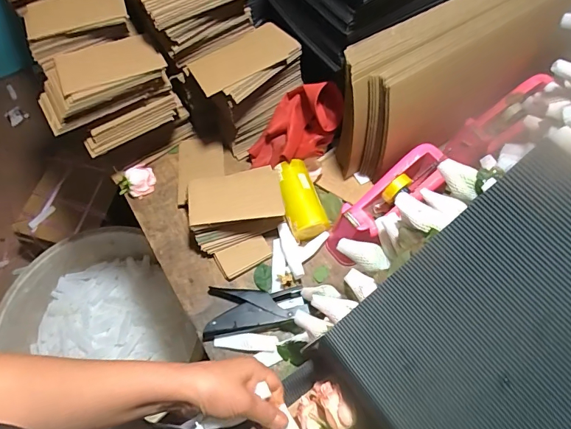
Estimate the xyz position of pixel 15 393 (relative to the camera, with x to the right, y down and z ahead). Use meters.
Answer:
(-0.240, 0.159, 0.362)

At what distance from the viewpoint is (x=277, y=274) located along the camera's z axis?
0.623m

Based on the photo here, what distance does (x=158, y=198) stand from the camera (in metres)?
0.705

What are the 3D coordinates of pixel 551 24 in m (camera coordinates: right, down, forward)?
(0.383, -0.273, 0.593)

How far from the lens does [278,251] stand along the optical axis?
2.115ft

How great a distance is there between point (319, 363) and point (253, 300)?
5.36 inches

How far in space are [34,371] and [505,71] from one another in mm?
709

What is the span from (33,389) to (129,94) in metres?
0.413

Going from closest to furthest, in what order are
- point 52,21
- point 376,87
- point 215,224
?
point 376,87
point 215,224
point 52,21

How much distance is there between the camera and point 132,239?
1182mm

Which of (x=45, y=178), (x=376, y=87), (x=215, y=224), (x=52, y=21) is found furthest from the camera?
(x=45, y=178)

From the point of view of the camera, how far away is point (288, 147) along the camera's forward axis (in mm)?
652

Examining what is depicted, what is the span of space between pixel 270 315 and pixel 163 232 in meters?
0.232

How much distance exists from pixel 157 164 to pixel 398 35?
448 mm

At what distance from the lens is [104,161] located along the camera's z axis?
4.524ft

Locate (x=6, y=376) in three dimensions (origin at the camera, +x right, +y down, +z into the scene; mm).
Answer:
(-250, 145, 365)

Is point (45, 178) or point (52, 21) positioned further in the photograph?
point (45, 178)

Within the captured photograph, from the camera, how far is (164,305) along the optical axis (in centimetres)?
119.7

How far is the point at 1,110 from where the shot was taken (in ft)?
6.275

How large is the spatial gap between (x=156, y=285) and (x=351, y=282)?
2.908 ft

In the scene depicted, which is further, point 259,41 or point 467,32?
point 259,41

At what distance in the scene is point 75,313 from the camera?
3.930ft
